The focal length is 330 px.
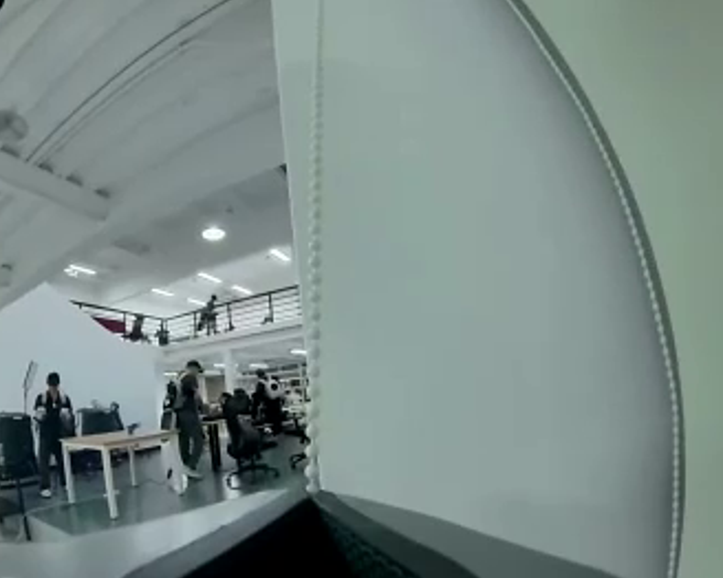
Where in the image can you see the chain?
(316, 226)

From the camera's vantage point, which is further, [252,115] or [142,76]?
[252,115]

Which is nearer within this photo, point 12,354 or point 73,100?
point 73,100

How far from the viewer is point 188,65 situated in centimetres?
124.9

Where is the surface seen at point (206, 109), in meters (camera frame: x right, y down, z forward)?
(-0.752, -0.933, 1.504)

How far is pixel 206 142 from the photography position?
5.625 feet

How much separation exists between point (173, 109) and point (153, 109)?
0.326ft

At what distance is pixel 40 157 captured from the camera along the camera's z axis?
1.357 m

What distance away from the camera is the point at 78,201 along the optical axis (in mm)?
1669

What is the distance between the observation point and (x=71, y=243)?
1898 millimetres

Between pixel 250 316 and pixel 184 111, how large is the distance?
322.6 cm

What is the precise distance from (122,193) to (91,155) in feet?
1.184

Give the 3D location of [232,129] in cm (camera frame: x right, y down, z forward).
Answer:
(-67.4, -88.8, 167.4)

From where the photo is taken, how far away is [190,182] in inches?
69.19

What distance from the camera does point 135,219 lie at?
1.852 metres

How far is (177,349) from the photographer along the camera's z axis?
13.559 feet

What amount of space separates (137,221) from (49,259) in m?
0.952
